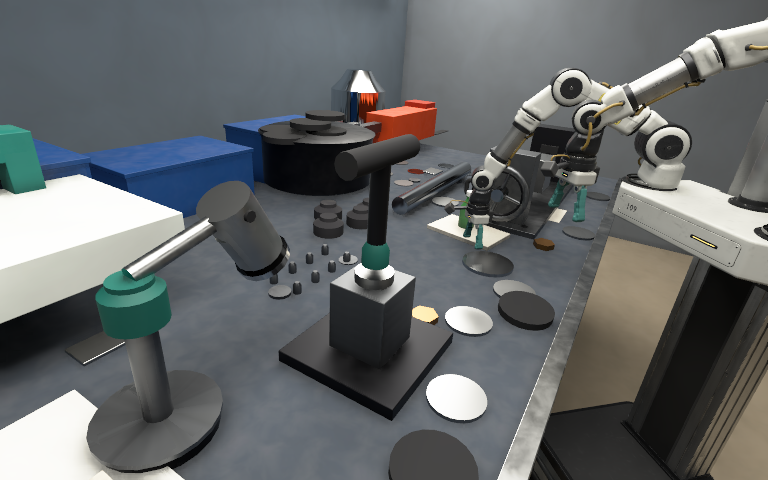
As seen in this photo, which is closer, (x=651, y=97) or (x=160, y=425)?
(x=160, y=425)

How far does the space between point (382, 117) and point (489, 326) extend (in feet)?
5.108

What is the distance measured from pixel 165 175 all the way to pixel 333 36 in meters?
2.226

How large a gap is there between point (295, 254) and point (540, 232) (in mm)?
872

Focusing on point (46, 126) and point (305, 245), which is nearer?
point (305, 245)

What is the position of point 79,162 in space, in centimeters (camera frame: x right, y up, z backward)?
(-76.6, 19.5, -106.6)

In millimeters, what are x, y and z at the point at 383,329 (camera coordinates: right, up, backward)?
(-1, -160, -759)

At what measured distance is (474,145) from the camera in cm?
396.1

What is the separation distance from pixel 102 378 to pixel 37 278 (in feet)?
0.682

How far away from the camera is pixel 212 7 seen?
88.92 inches

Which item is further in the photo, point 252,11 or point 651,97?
point 252,11

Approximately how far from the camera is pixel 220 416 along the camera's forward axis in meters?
0.676

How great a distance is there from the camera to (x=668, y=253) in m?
3.355

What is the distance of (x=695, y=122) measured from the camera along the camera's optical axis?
3051 millimetres

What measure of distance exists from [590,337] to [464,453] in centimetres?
191.6

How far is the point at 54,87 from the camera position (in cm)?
176.1

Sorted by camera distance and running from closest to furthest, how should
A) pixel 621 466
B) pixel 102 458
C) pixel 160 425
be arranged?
pixel 102 458 → pixel 160 425 → pixel 621 466

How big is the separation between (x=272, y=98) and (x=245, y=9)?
53.1 cm

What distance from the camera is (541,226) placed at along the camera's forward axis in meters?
1.530

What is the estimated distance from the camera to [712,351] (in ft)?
3.687

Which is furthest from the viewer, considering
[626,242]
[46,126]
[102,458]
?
[626,242]

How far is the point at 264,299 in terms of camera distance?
1.026 metres

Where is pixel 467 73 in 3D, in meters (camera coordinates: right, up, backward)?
(0.745, 1.485, -3.779)
